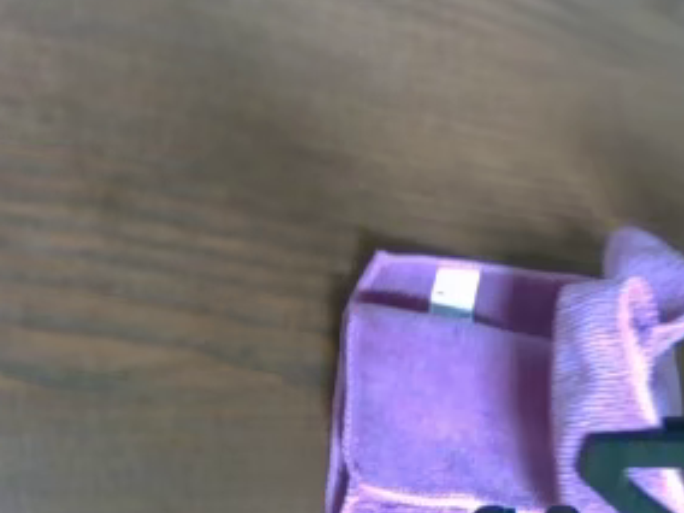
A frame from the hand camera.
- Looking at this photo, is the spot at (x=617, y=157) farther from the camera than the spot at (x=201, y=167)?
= Yes
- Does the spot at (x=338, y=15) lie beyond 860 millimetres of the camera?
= No
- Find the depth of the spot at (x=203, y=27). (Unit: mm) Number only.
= 364
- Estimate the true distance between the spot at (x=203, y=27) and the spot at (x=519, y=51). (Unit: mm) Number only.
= 162
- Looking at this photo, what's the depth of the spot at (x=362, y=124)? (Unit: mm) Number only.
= 370
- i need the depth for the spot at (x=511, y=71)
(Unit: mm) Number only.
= 409
